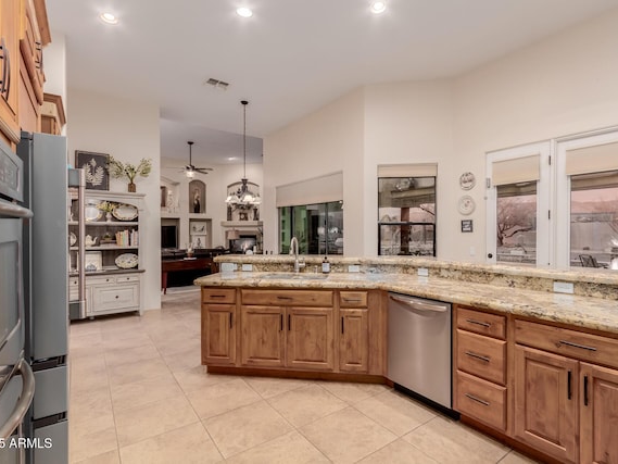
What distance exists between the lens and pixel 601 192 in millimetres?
3082

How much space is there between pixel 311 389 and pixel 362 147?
10.5 ft

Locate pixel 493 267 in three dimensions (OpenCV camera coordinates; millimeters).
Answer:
(1486, 288, 2577)

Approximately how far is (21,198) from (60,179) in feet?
0.74

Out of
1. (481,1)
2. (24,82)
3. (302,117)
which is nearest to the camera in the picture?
(24,82)

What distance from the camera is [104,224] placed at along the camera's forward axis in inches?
196

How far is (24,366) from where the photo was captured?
40.6 inches

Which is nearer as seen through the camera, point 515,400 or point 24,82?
point 24,82

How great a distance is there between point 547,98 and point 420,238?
2.12 meters

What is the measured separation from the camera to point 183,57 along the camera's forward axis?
401cm

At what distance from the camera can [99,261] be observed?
507 cm

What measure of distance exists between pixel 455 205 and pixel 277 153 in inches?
150

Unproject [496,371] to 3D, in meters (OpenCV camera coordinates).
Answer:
(1.17, 0.86, 1.99)

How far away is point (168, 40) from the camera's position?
3.67 metres

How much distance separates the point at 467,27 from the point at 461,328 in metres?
3.04

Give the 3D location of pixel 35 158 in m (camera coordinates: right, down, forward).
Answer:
(-1.05, -0.28, 1.31)

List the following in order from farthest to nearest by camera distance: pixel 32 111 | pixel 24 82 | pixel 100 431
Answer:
pixel 100 431 > pixel 32 111 > pixel 24 82

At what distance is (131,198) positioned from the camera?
16.9 ft

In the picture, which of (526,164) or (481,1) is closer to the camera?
(481,1)

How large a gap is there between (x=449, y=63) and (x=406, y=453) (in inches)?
163

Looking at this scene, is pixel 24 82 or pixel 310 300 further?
pixel 310 300

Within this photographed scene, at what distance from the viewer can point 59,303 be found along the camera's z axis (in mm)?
1349

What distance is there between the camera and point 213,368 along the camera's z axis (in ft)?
10.1
